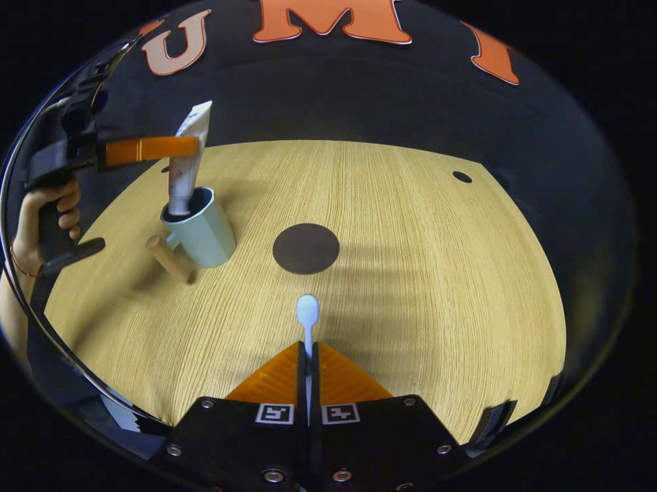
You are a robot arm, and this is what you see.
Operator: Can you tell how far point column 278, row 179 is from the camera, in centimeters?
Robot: roughly 40.9 centimeters
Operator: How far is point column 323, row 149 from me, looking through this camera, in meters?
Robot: roughly 0.504 meters
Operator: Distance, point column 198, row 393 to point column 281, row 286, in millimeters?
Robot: roughly 178 millimeters
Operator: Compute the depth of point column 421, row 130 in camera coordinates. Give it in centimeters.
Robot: roughly 45.3 centimeters
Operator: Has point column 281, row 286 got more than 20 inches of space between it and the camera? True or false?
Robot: false
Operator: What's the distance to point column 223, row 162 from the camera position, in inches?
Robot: roughly 19.2 inches
